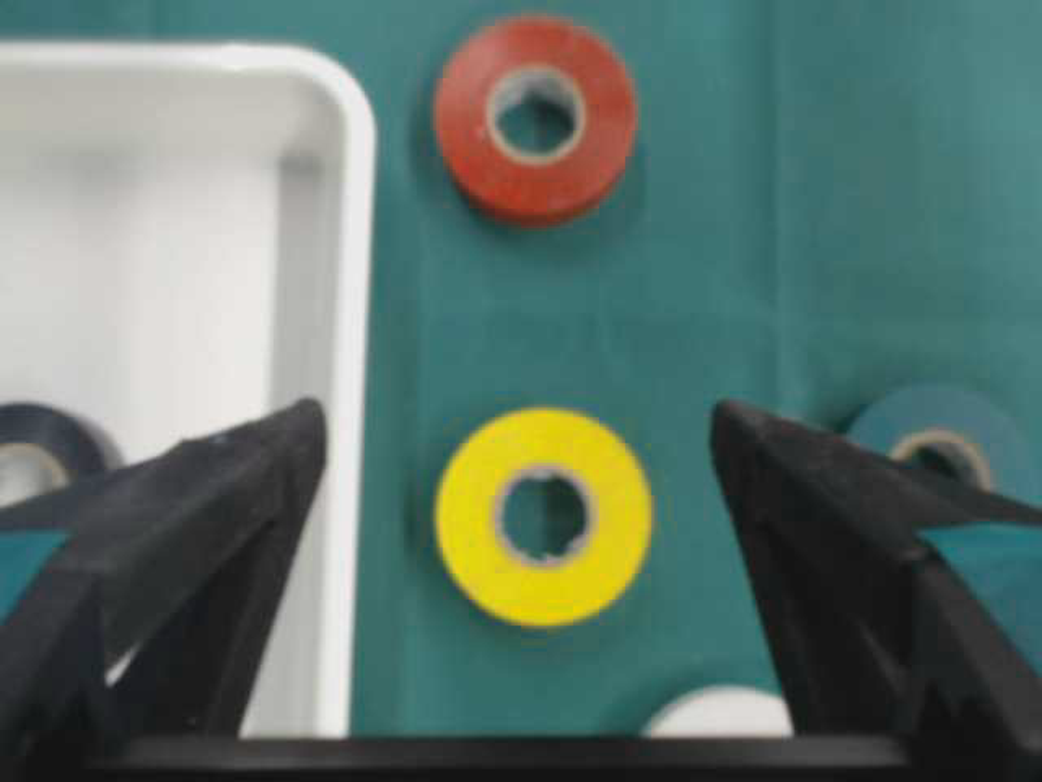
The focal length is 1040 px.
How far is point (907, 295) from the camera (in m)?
0.394
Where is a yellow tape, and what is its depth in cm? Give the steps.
Pixel: (544, 517)
Edges: (544, 409), (544, 626)
Size in the image = 626 - 409 = 217 px
Actual size ~ 7.6 cm
Depth = focal length * actual size / size in the image = 1040 * 7.6 / 217 = 36.4 cm
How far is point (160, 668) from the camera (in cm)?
12.8
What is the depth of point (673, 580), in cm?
37.9
